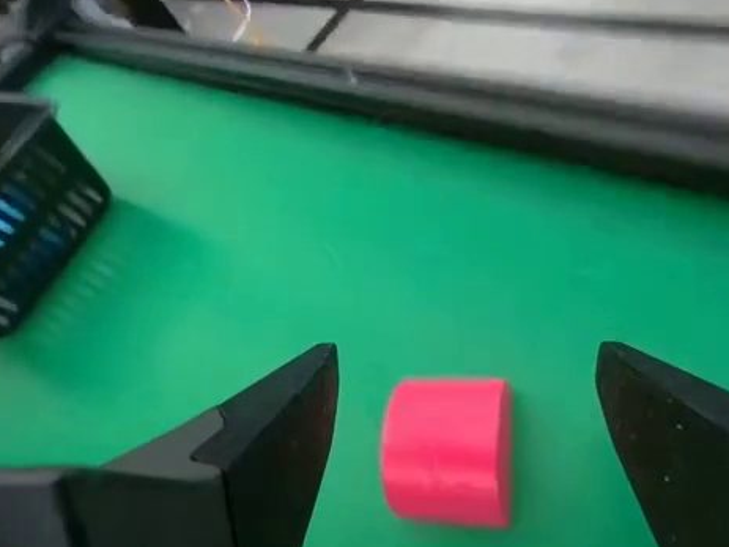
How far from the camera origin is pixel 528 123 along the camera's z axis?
179 mm

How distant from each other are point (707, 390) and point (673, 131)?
0.353ft

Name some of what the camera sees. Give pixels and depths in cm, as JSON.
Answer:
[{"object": "pink cylinder block", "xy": [446, 448], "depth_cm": 12.7}]

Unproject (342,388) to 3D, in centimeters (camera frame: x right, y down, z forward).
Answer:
(-0.7, 3.9, 17.3)

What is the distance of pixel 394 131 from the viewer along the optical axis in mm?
226

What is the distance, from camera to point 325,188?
0.226 metres

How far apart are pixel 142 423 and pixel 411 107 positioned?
0.162m

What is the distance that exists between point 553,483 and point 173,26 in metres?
0.459

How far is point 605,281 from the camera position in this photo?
15.2cm

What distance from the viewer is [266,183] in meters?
0.242

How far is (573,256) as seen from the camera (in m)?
0.161

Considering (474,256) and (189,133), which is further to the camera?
(189,133)

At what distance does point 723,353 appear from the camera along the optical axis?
5.02 inches

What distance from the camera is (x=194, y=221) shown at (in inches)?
9.72

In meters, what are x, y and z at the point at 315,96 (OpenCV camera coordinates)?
(-0.022, -0.084, 0.246)

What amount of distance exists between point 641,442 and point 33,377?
245mm

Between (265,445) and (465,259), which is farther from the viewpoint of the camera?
(465,259)

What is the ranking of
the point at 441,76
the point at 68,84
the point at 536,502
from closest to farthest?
the point at 536,502
the point at 441,76
the point at 68,84
